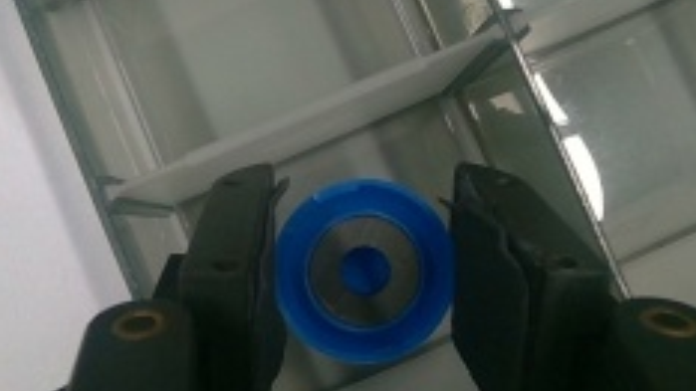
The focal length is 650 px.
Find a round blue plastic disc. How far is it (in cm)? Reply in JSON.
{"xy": [362, 243], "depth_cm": 9.4}
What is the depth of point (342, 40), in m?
0.14
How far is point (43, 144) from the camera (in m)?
0.13
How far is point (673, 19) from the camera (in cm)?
13.7
